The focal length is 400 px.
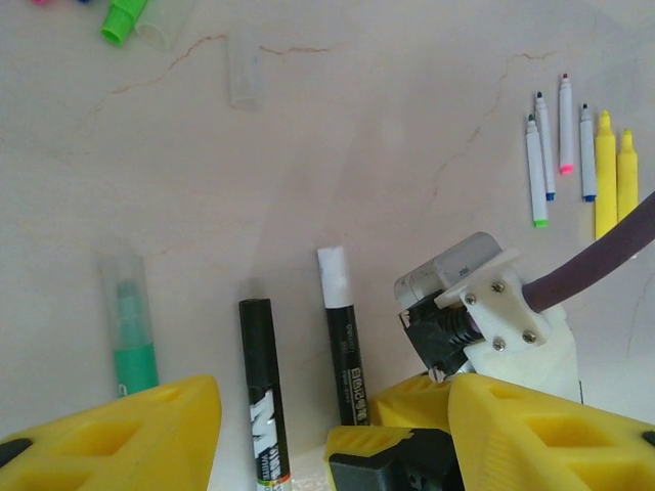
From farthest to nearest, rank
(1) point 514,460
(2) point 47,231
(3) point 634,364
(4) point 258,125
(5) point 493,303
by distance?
(3) point 634,364 > (4) point 258,125 > (2) point 47,231 > (5) point 493,303 > (1) point 514,460

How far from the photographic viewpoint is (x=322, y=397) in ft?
0.685

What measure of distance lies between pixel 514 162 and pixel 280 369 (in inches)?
9.05

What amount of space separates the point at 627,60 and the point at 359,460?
47.1 cm

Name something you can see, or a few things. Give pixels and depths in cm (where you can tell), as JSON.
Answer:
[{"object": "black marker", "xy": [261, 389], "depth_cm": 17.9}, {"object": "green marker", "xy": [133, 358], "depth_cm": 15.8}, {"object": "loose clear cap", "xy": [244, 77]}, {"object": "black cap", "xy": [256, 327], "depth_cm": 18.2}, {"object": "green highlighter", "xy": [123, 18], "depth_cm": 16.4}]

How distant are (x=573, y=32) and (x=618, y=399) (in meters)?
0.329

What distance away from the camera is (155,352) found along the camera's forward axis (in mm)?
166

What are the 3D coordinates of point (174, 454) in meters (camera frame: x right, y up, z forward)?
(-0.027, -0.037, 0.069)

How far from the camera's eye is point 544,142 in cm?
31.2

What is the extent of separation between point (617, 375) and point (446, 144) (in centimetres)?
27.0

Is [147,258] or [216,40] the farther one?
[216,40]

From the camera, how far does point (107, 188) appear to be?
0.166m

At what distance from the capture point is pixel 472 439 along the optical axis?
0.081 metres

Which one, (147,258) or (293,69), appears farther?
(293,69)

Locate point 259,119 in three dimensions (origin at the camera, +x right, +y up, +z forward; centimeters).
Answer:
(-3.4, 6.3, 20.2)

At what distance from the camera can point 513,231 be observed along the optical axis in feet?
0.969

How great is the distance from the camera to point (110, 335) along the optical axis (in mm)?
163

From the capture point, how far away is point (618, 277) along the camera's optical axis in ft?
1.200
